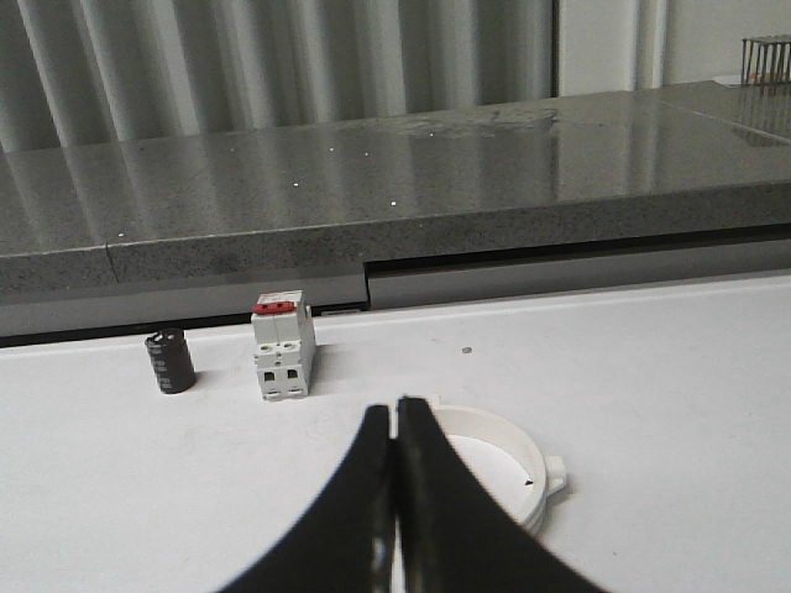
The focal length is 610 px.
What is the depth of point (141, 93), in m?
1.088
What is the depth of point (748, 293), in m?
0.559
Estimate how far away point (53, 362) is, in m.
0.569
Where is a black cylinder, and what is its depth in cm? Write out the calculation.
Position in the image: (171, 361)
Endpoints: (162, 330), (180, 392)
Size in pixels = sqrt((180 - 162)^2 + (392 - 330)^2) = 65 px
True size: about 5.3 cm
Depth = focal length * true size / size in pixels = 610 * 5.3 / 65 = 49.7 cm
